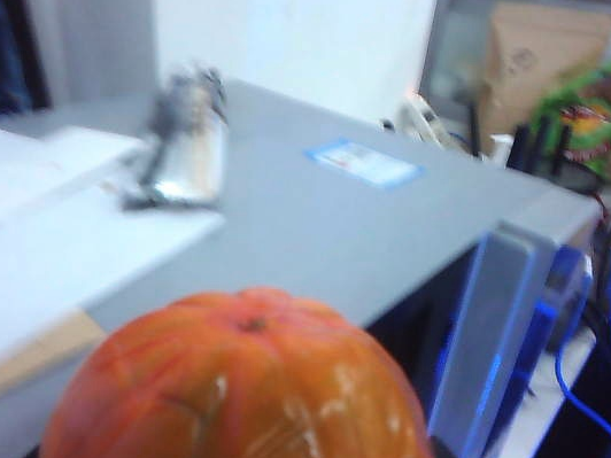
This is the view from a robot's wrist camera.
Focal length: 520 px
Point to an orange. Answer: x=239, y=412
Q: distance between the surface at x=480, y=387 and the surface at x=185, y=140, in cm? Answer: 22.8
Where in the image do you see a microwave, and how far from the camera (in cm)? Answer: Not in view.
